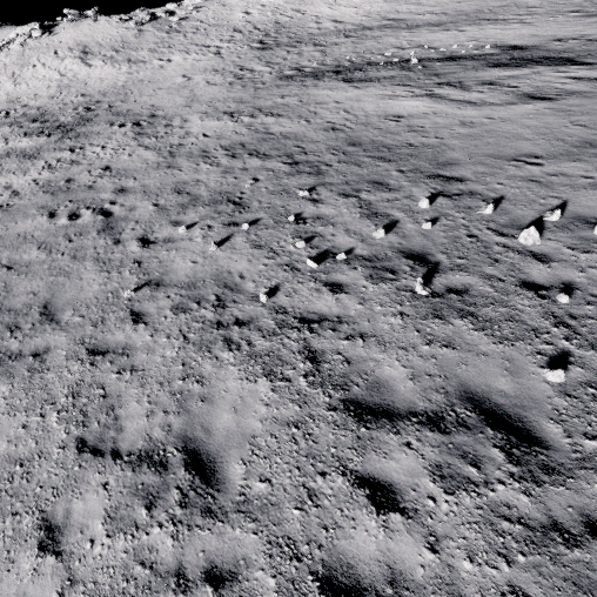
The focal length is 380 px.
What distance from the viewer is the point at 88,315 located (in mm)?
8204

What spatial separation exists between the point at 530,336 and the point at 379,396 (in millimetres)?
2688

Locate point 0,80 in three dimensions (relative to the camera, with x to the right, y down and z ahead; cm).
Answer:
(-2890, -2111, 3712)

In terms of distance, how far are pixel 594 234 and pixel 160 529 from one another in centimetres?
943

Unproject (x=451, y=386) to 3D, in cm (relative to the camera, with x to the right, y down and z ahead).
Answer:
(225, 129, 548)

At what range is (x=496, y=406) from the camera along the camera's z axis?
5.13m

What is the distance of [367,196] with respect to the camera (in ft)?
35.0

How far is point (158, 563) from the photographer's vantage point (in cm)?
423

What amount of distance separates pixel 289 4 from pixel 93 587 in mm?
57435

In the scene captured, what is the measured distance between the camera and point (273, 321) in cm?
716

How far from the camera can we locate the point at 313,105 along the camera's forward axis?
19350mm

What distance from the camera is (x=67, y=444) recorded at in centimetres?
569

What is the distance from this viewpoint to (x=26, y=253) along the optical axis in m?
11.1

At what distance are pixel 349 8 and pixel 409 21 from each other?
1065cm

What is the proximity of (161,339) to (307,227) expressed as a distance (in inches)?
183

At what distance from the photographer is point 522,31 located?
27.5 m

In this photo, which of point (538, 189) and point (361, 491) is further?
point (538, 189)

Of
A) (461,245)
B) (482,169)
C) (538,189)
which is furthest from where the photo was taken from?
(482,169)

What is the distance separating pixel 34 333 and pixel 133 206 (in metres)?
5.91

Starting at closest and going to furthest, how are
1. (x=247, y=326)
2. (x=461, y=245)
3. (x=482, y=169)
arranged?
(x=247, y=326)
(x=461, y=245)
(x=482, y=169)

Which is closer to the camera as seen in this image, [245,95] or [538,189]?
[538,189]

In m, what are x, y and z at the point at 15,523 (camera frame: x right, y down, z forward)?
(-3.67, 2.93, 4.86)
